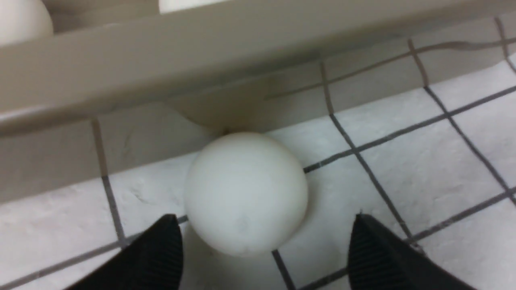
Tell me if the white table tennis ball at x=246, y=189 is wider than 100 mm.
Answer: no
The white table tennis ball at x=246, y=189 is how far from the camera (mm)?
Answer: 112 mm
